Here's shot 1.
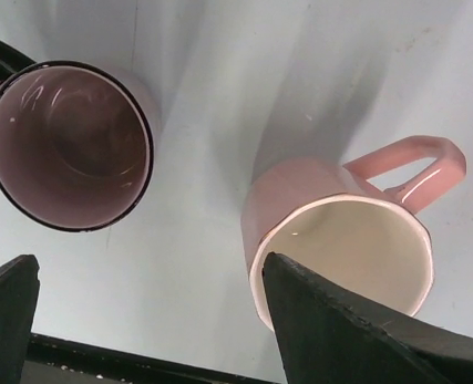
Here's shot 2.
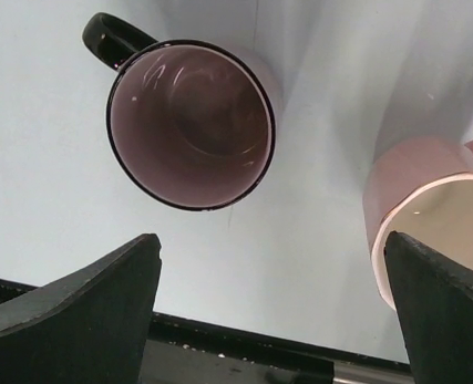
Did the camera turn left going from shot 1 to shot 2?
yes

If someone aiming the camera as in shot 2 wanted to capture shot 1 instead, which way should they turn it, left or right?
right

